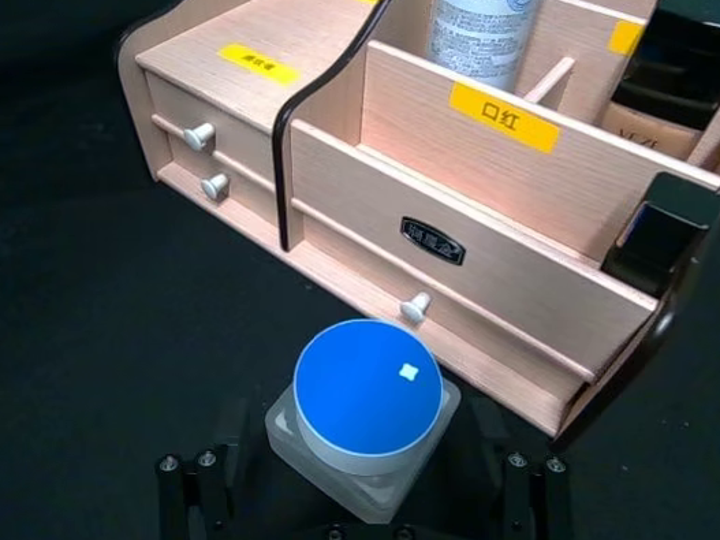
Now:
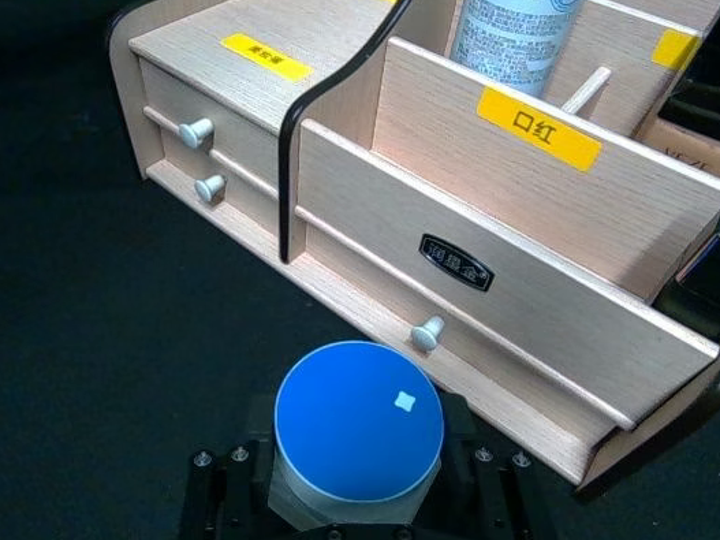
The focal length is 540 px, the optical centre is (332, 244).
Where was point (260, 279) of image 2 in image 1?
[264, 267]
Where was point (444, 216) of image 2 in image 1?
[421, 201]
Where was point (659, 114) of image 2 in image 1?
[613, 98]
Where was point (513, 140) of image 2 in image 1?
[483, 128]
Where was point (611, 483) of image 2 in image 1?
[579, 431]
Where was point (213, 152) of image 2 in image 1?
[216, 153]
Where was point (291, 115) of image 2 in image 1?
[281, 117]
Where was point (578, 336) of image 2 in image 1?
[542, 301]
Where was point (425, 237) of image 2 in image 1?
[404, 219]
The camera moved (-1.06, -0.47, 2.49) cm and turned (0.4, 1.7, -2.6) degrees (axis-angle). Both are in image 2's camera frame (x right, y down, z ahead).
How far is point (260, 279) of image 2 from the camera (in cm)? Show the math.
Match in image 1: (264, 267)
Lens distortion: small
With the camera's turn undone = (264, 267) rotated by (-0.4, -1.7, 2.6) degrees = (247, 267)
Disparity in x = 247 - 260 = -13 px
Pixels from centre = 247 - 332 = -85 px
Depth = (focal length * move right - pixels from centre * move ahead) / disparity = (540 * (-1.06) - (-85) * 2.49) / (-13) = (-572.4 - (-211.65)) / (-13) = -360.75 / (-13) = 27.8 cm
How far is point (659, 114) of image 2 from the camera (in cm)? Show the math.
Match in image 1: (613, 98)
Lens distortion: small
With the camera's turn undone = (613, 98) rotated by (-0.4, -1.7, 2.6) degrees = (599, 116)
Disparity in x = 599 - 659 = -60 px
Pixels from centre = 599 - 332 = 267 px
Depth = (focal length * move right - pixels from centre * move ahead) / disparity = (540 * (-1.06) - 267 * 2.49) / (-60) = (-572.4 - 664.83) / (-60) = -1237.23 / (-60) = 20.6 cm
